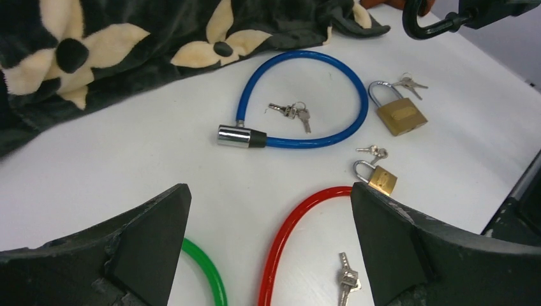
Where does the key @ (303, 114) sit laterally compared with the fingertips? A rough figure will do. 2 inches to the right.
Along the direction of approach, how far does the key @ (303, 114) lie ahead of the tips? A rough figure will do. Looks like 8 inches.
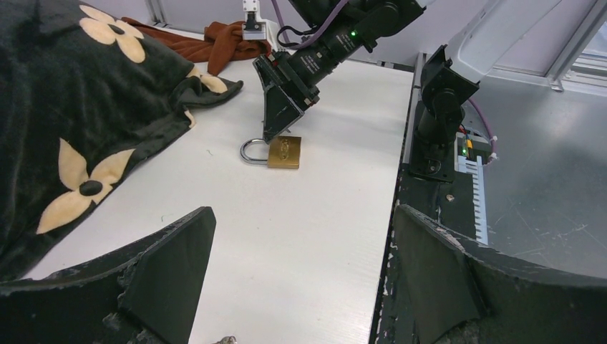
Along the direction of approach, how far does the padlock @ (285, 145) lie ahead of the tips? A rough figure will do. Looks like 11 inches.
